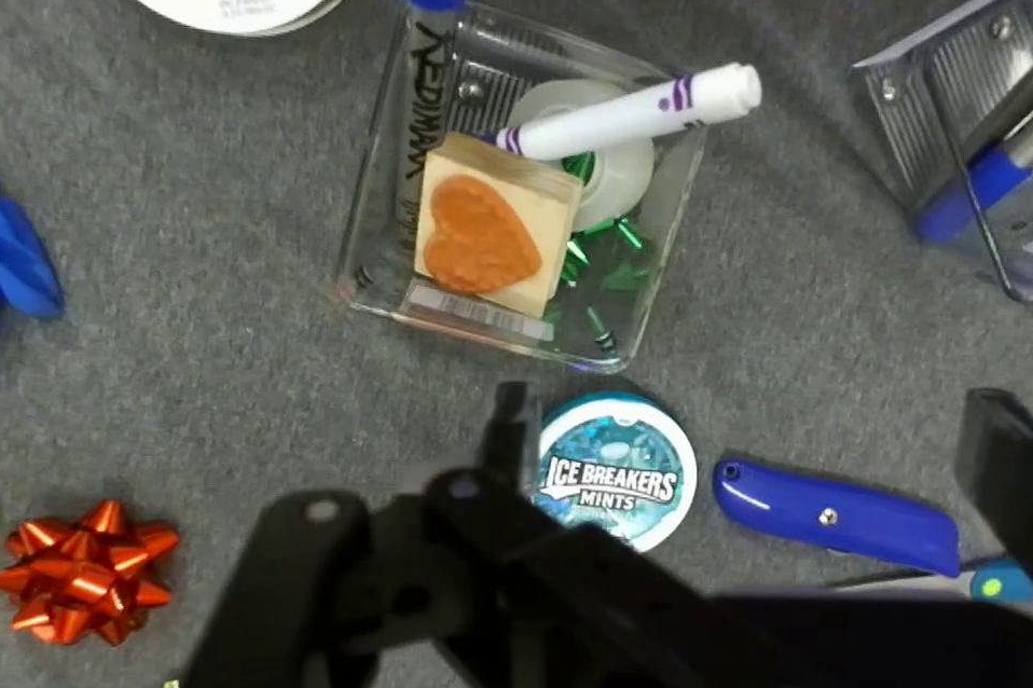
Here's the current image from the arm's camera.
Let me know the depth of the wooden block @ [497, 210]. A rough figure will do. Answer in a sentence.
The wooden block @ [497, 210] sits 26 cm from the camera.
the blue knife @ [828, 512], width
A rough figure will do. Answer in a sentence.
Measured across, the blue knife @ [828, 512] comes to 3 cm.
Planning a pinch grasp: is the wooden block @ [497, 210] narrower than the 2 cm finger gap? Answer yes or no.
No
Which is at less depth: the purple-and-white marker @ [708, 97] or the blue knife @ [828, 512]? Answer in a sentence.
Of the blue knife @ [828, 512] and the purple-and-white marker @ [708, 97], the one nearer the lens is the purple-and-white marker.
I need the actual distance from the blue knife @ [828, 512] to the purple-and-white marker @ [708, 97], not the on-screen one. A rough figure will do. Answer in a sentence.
The estimated distance from the purple-and-white marker @ [708, 97] to the blue knife @ [828, 512] is 22 cm.
